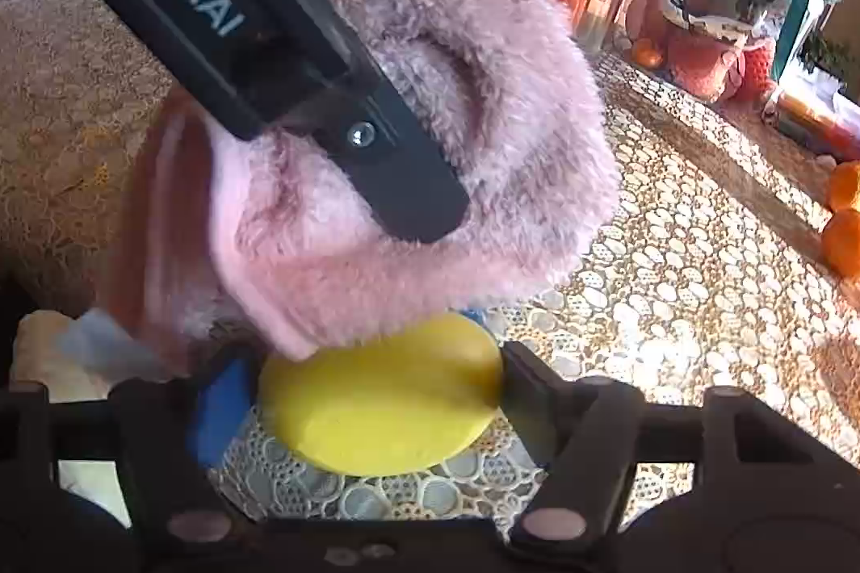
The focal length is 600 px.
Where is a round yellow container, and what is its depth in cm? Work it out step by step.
Position in the image: (383, 409)
Opposite edges: (267, 433), (501, 376)
Size in pixels = √((501 − 267)² + (433 − 376)²) = 241 px
Real size ≈ 5.1 cm
Depth = focal length × real size ÷ size in pixels = 600 × 5.1 ÷ 241 = 12.7 cm
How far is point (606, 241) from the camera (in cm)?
28.7
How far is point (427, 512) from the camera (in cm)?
15.8
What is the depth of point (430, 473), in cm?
16.8
